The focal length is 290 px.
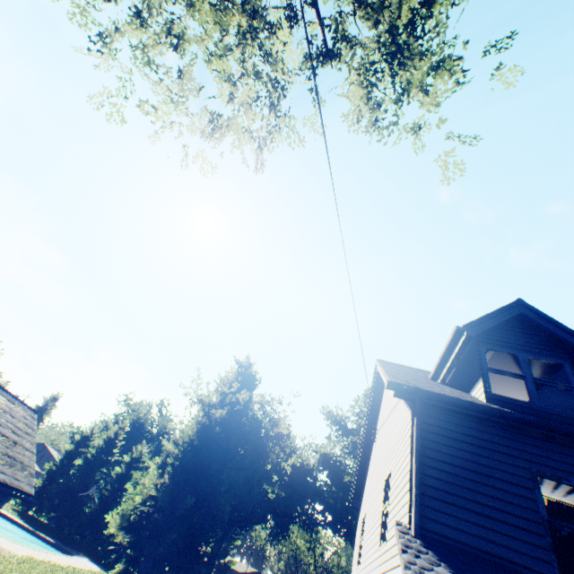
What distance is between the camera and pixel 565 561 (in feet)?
30.8

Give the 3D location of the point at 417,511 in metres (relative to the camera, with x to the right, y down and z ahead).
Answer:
(2.22, 3.82, 4.88)

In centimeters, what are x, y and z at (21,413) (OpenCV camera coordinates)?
(-1089, 516, 1176)

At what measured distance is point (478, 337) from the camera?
25.8 feet

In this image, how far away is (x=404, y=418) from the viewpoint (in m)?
6.86

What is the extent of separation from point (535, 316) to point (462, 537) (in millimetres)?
5812

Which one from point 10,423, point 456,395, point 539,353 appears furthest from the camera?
point 10,423

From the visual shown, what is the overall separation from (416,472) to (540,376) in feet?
17.7

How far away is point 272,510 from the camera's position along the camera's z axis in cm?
5050

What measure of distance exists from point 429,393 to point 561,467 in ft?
8.16

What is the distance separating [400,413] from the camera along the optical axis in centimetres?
745

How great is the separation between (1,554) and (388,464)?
83.7 ft

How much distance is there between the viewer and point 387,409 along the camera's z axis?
9.91 meters

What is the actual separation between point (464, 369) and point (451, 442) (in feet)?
9.99

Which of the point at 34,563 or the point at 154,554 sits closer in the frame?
the point at 34,563

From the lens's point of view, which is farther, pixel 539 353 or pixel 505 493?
pixel 539 353

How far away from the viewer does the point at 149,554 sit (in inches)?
1010

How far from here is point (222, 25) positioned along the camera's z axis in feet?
17.1

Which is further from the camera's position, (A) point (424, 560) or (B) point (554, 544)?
(B) point (554, 544)

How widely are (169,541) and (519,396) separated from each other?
3000cm

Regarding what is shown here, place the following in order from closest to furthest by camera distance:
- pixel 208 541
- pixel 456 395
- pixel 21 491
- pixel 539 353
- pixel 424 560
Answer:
pixel 424 560, pixel 456 395, pixel 539 353, pixel 21 491, pixel 208 541

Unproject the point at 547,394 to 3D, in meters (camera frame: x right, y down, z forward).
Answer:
(6.99, 2.88, 7.70)

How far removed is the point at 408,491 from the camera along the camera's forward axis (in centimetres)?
523
